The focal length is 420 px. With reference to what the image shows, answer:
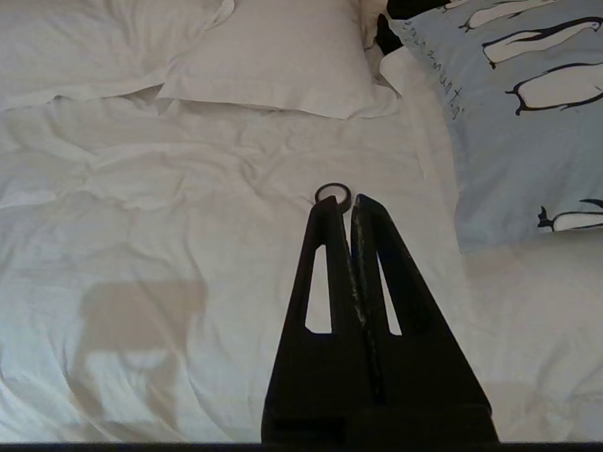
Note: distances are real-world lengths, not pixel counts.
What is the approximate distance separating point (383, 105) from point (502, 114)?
0.458m

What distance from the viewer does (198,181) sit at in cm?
70.8

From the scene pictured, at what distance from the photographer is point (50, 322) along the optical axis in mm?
521

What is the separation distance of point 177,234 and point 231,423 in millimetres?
277

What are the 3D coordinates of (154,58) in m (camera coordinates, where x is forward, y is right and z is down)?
(0.951, -0.328, -0.375)

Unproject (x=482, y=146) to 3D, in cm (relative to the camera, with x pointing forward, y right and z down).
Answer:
(41.3, 18.2, -8.1)

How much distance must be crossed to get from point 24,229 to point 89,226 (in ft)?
0.325

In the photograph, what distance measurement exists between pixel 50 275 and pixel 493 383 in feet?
1.825

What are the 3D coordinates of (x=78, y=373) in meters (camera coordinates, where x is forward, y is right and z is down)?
(0.486, -0.252, 0.168)

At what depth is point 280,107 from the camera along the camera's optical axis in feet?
2.816

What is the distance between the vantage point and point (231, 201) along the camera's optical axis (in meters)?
0.660

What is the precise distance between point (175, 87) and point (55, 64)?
347 millimetres

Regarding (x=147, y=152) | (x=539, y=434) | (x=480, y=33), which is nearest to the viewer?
(x=539, y=434)

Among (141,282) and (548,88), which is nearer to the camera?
(548,88)

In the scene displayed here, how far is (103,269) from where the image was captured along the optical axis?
0.575 m

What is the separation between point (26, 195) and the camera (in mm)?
724

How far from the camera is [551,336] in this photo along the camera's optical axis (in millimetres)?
374

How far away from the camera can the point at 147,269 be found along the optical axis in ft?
1.860

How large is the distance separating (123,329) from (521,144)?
47.4 centimetres

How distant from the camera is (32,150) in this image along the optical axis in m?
0.839

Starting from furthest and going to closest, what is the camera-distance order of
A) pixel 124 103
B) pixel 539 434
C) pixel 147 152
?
pixel 124 103 → pixel 147 152 → pixel 539 434

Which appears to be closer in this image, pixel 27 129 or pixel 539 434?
pixel 539 434

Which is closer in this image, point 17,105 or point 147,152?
point 147,152
